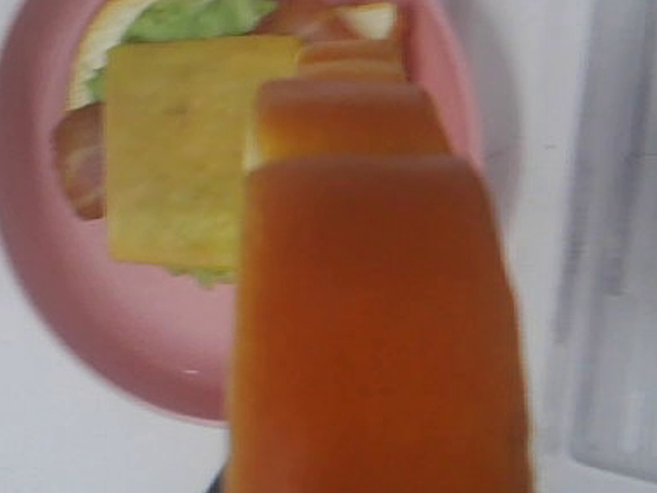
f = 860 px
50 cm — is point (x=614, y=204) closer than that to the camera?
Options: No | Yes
Yes
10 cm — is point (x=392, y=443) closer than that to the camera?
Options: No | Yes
Yes
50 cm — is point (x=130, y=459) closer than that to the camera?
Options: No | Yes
Yes
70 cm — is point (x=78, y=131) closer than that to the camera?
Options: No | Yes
Yes
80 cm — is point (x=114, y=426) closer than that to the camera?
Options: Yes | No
Yes
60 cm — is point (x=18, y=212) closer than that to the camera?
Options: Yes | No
Yes
